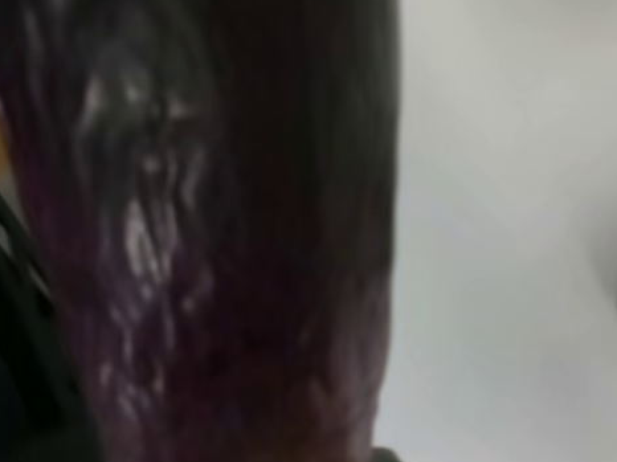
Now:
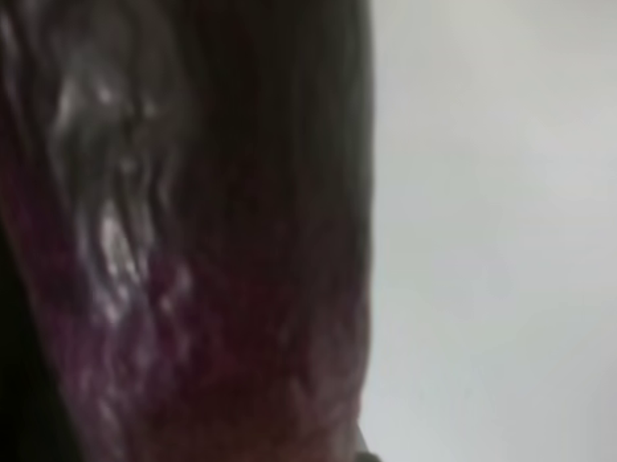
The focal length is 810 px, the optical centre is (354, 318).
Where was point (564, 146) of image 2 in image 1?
[440, 6]
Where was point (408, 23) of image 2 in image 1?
out of view
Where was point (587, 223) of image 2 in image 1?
[465, 87]
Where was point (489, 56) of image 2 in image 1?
out of view
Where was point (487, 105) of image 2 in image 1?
out of view
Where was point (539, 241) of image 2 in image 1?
[418, 110]
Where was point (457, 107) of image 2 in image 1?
out of view
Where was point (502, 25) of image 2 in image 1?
out of view
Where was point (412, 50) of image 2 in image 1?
out of view
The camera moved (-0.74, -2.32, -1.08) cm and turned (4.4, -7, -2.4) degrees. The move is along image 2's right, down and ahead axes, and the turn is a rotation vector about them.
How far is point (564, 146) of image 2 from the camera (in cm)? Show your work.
In image 1: (440, 6)
Lens distortion: small
Without the rotation = (440, 6) rotated by (-4.4, 7, 2.4) degrees = (550, 76)
Shift in y = 76 - 146 = -70 px
Pixels from centre = 76 - 318 = -242 px
Depth = (focal length · move down - pixels from centre · move ahead) / shift = (810 · (-2.32) - (-242) · (-1.08)) / (-70) = (-1879.2 - 261.36) / (-70) = -2140.56 / (-70) = 30.6 cm
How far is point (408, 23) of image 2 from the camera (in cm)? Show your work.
In image 1: out of view, so can't triangulate
Depth ≈ 33.7 cm
